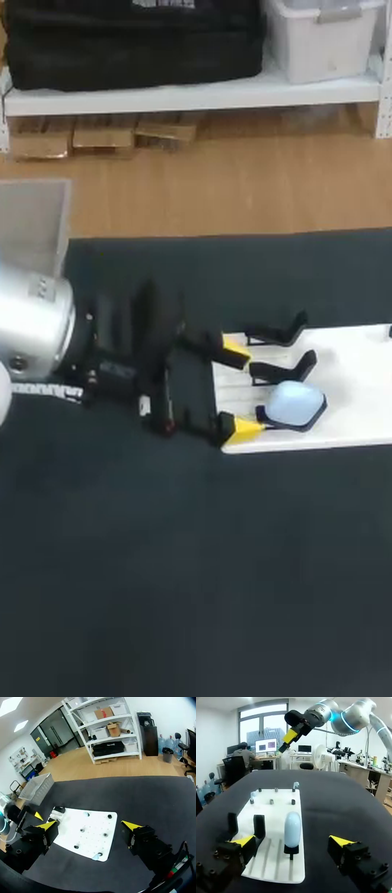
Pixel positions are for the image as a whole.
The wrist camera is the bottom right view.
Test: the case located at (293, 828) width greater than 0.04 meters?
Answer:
Nope.
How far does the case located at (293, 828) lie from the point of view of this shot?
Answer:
12.6 centimeters.
